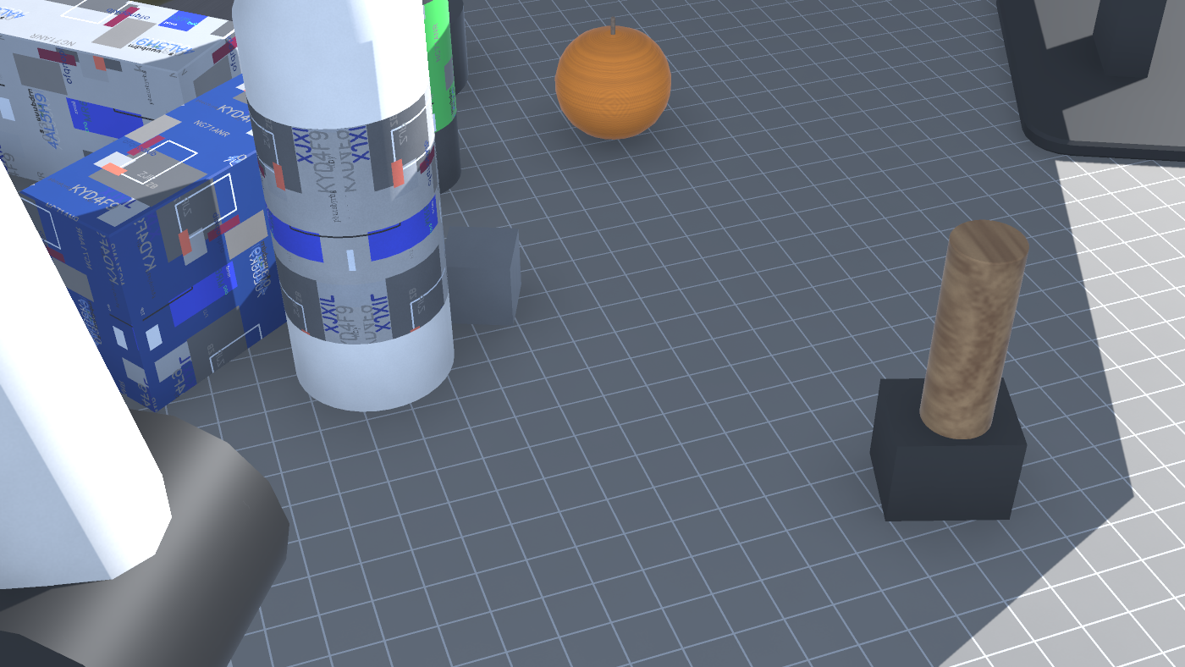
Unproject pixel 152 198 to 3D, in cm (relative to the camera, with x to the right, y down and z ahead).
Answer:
(-19.1, -5.9, 63.2)

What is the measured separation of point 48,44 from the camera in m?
0.760

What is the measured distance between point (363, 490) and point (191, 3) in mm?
437

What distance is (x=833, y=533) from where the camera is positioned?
1.994 feet

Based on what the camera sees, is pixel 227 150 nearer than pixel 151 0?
Yes

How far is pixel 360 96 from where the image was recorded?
0.572 metres

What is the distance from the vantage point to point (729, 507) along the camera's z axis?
62.0cm

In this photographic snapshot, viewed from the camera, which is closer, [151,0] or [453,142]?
[453,142]

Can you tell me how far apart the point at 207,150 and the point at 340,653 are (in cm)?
24.4

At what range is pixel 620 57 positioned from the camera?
0.817 meters

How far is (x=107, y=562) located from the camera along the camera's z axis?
1.140ft

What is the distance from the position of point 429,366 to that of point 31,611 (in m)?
0.344

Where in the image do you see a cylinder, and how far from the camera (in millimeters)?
[972,327], 553 millimeters

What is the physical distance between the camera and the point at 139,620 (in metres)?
0.348

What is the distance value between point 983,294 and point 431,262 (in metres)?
0.241

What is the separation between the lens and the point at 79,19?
782 millimetres

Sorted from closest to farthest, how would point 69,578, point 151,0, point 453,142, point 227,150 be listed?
point 69,578 < point 227,150 < point 453,142 < point 151,0

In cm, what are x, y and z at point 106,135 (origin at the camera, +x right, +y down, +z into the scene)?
(-26.2, -10.7, 78.3)
